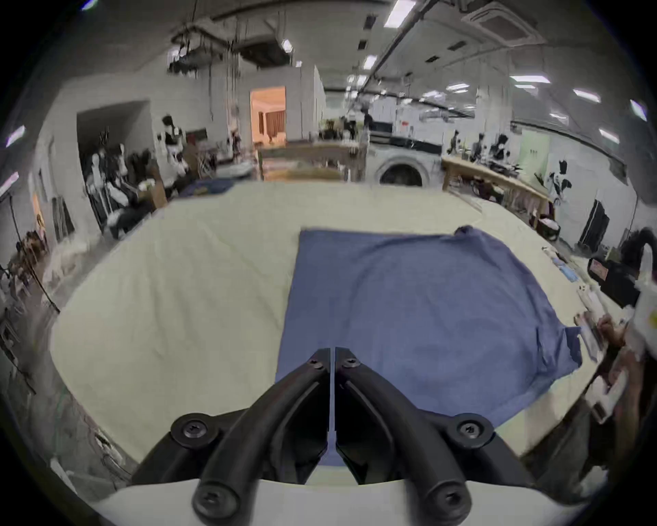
Tell me the distance from the camera to the surface at x=191, y=198. (in millimeters) Leave out the unit.
Answer:
731
Tell me the distance from the camera to the surface at x=358, y=299. (in millimeters) Leave out the unit.
Answer:
311
Tell me the distance from the camera to the surface at x=263, y=357. (in millimeters) Leave out the unit.
Answer:
228
Tell me the distance from the camera to the surface at x=229, y=119. (in millimeters) Leave out the unit.
Answer:
4069
Tell me the distance from the camera to the surface at x=330, y=147. (in millimeters) Leave out the unit.
Answer:
1279
Tell me the distance from the camera to the surface at x=306, y=339. (in millimeters) Leave out the unit.
Answer:
253
What is the direct line distance between the surface at x=330, y=147 and the surface at x=306, y=339 in millimeters? Leave out the unit.
Answer:
1407
Determine the distance from the surface at x=358, y=299 to the surface at x=191, y=198. (in millimeters) Leave out the unit.
Answer:
882
